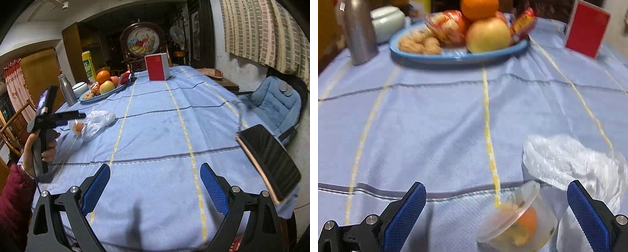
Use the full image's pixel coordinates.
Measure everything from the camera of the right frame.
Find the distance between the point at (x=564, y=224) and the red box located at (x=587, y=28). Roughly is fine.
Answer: 44 cm
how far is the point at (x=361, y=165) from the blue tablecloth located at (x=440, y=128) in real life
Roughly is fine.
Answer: 10 cm
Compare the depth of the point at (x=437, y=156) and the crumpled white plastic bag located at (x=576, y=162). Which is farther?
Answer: The point at (x=437, y=156)
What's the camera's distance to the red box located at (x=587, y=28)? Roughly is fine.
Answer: 31 cm
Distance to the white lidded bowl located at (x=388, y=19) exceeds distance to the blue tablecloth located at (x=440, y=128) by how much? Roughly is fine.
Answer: 15 cm
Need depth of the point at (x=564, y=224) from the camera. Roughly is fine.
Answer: 10 cm
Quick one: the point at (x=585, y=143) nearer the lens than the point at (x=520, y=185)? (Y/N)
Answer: N
